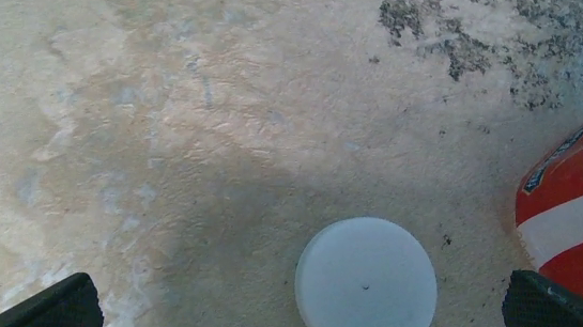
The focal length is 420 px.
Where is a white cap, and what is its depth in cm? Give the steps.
Location: (365, 277)
Edge pixels: (295, 289), (436, 289)
Span in pixels = 436 - 295 = 141 px
Actual span ≈ 4.0 cm
Depth = focal length * actual span / span in pixels = 420 * 4.0 / 141 = 11.9 cm
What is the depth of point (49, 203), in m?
0.124
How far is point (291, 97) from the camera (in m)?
0.140
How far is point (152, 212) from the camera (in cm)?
12.6
